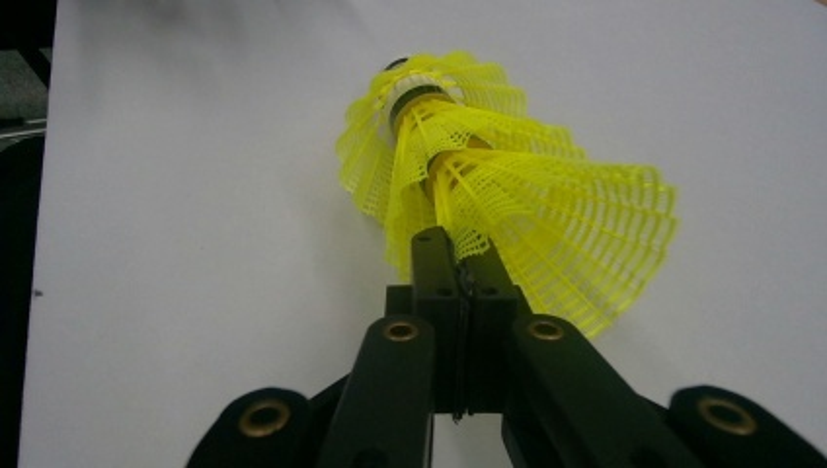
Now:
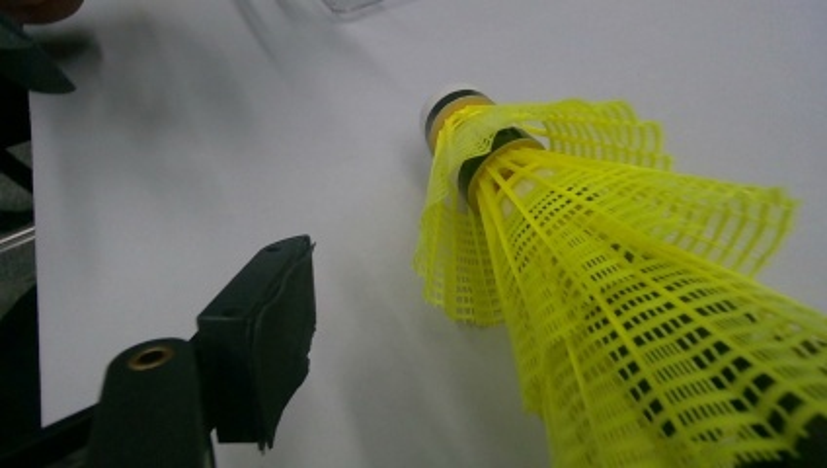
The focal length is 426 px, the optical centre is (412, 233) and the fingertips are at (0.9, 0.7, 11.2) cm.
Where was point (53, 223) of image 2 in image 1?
[68, 73]
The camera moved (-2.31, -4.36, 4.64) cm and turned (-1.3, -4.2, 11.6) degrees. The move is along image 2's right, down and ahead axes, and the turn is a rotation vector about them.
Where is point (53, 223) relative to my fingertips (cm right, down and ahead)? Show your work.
In image 1: (68, 73)
Lens distortion: small
With the camera's turn undone = (68, 73) rotated by (1.3, 4.2, -11.6) degrees = (90, 137)
Parallax in y = 137 - 223 = -86 px
Pixels from centre = 137 - 233 = -96 px
Depth = (focal length × move down - pixels from centre × move ahead) / parallax = (426 × (-4.36) - (-96) × 4.64) / (-86) = (-1857.36 - (-445.44)) / (-86) = -1411.92 / (-86) = 16.4 cm
Right of the camera ≈ -14.0 cm
Down from the camera ≈ -0.4 cm
Offset = (right, down, depth) - fingertips = (-14.0, -0.4, 16.4) - (0.9, 0.7, 11.2) = (-14.9, -1.1, 5.2) cm
Between the fingers? no
